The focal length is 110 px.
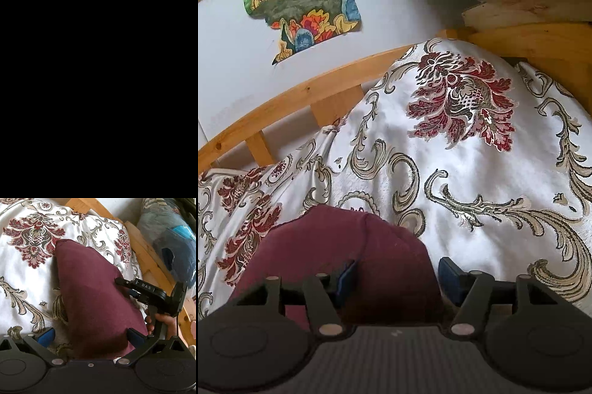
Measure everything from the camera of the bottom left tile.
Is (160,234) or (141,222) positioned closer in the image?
(160,234)

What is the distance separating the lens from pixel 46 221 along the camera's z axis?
224mm

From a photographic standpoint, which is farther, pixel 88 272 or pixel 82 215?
pixel 82 215

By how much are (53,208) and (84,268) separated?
0.31 m

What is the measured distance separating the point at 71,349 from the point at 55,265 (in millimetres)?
162

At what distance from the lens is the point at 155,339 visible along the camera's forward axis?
3.18 inches

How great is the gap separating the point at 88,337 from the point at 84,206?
1.780ft

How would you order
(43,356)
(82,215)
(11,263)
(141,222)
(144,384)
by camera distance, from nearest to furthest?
(144,384), (43,356), (11,263), (82,215), (141,222)

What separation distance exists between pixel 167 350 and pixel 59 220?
1.275ft

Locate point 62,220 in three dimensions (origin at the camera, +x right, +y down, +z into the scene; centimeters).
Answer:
(-10.7, -24.2, 29.0)

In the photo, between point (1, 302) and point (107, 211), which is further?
point (107, 211)

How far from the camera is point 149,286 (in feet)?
0.78

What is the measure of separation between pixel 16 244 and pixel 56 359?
8.20 inches

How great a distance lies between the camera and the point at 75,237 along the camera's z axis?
289 millimetres

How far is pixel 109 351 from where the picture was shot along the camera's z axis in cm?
12.9

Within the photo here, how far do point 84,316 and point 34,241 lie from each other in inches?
7.49

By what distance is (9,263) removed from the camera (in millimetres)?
135

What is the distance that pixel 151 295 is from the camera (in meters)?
0.24

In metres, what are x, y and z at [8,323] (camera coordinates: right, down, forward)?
(-0.102, 0.030, 0.097)

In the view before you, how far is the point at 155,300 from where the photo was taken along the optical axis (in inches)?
9.61

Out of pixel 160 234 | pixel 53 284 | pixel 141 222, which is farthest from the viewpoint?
pixel 141 222

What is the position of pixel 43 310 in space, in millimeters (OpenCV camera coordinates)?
(-79, 20, 151)

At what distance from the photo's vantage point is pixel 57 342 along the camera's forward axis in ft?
0.46
